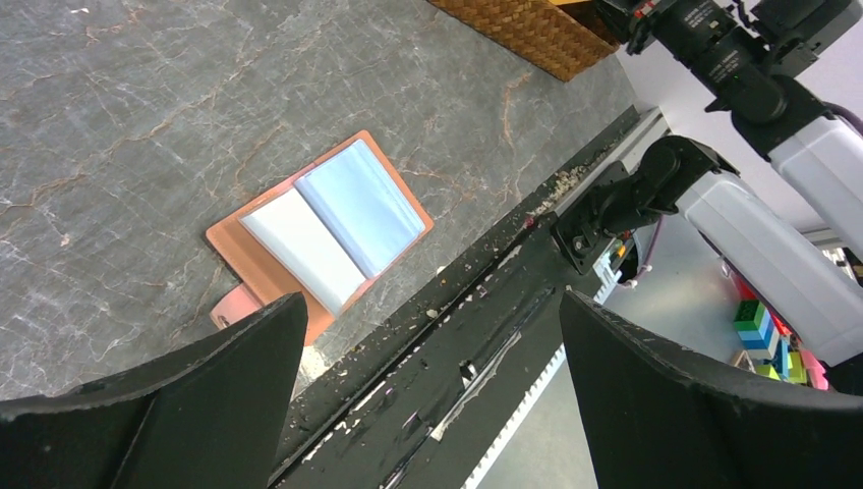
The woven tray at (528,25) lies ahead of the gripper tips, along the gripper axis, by 42.0 centimetres.
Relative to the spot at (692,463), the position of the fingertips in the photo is higher.
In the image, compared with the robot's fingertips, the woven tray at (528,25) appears higher.
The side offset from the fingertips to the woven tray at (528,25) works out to 10.5 centimetres right.
